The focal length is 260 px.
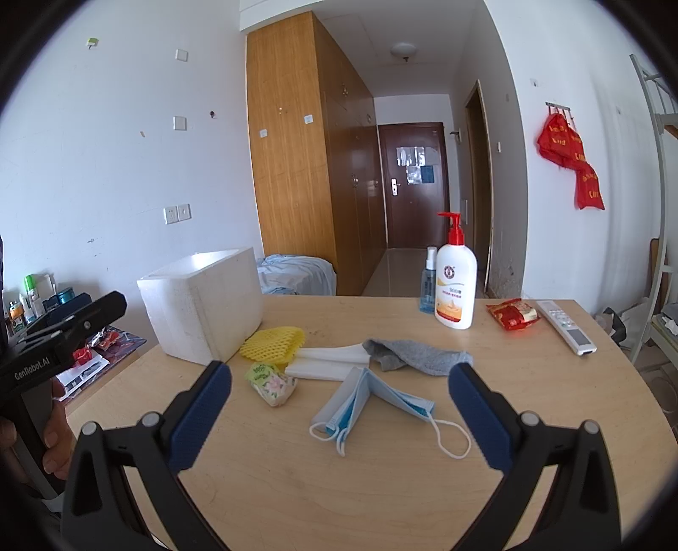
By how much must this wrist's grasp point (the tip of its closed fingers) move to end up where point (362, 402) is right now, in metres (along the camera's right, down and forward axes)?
(0.026, 0.096, 0.152)

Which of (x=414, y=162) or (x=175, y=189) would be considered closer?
(x=175, y=189)

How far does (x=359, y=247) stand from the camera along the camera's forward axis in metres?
2.413

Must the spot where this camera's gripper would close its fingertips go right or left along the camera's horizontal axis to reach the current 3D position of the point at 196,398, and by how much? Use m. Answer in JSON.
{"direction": "left", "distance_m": 0.051}

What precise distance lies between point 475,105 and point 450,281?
2680 mm

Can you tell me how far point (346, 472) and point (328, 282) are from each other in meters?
1.513

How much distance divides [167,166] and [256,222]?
2.834 ft

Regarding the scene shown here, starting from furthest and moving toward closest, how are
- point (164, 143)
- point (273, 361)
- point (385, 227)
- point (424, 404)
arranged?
point (385, 227), point (164, 143), point (273, 361), point (424, 404)

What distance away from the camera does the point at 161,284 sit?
34.4cm

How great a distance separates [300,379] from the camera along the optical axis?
13.74 inches

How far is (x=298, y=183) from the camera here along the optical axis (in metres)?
1.653

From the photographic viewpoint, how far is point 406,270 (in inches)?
120.90

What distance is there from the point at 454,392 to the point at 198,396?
100mm

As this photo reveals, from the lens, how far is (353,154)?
2.152 metres

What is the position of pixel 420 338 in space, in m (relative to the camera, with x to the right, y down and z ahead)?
(0.136, 0.083, 0.416)

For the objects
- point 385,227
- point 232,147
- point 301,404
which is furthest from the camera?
point 385,227

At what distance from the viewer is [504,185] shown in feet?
5.025

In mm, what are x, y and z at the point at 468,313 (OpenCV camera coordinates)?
(217, 43, 401)

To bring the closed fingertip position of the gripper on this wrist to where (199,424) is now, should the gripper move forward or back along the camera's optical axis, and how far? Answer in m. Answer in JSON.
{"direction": "back", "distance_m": 0.057}

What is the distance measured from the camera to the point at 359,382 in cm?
27.4

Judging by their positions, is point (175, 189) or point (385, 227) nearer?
point (175, 189)

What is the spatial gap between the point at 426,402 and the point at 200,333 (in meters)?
0.331

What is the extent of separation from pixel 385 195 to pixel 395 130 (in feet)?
3.545

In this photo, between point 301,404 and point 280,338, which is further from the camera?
point 280,338

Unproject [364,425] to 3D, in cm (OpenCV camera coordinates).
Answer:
(2.8, 15.3, 26.1)

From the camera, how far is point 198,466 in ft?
0.669

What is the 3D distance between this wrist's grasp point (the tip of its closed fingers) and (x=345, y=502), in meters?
0.159
